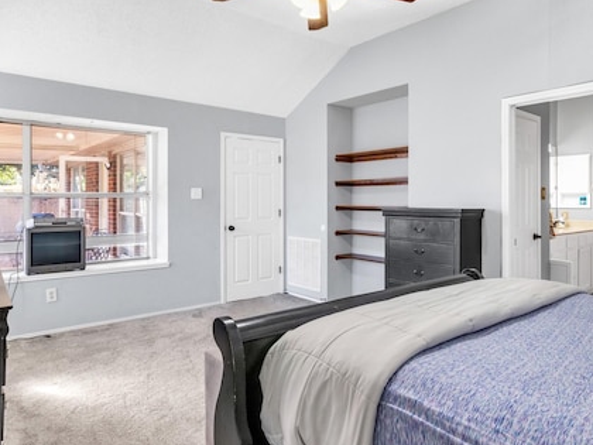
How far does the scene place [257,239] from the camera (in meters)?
5.44

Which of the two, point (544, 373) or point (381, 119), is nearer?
point (544, 373)

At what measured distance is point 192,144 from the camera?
484 cm

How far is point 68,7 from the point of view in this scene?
3.23 meters

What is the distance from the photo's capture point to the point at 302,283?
5.40 meters

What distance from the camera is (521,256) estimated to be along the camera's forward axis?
11.9ft

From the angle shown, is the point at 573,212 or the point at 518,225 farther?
the point at 573,212

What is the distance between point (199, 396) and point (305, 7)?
250cm

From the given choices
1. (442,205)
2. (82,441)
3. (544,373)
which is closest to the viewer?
(544,373)

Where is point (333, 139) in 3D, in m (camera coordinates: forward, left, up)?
(5.03, -0.46, 1.02)

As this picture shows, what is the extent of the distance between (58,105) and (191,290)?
2.35m

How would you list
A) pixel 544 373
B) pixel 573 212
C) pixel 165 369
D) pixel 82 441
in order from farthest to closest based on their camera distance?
pixel 573 212
pixel 165 369
pixel 82 441
pixel 544 373

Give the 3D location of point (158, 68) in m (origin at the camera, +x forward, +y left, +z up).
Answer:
(4.15, 1.37, 1.55)

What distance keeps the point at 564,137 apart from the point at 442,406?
609 cm

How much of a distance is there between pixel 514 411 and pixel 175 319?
4.00m

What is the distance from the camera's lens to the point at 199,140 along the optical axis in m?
4.88

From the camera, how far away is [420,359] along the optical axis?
117 centimetres

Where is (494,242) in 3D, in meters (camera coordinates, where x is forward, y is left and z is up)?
(3.48, -1.65, -0.16)

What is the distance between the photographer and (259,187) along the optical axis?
541 cm

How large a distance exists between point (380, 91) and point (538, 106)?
1500 mm

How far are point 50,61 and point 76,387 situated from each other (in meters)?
2.74

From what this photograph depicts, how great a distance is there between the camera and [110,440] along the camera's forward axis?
231cm

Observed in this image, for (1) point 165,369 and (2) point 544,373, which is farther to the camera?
(1) point 165,369
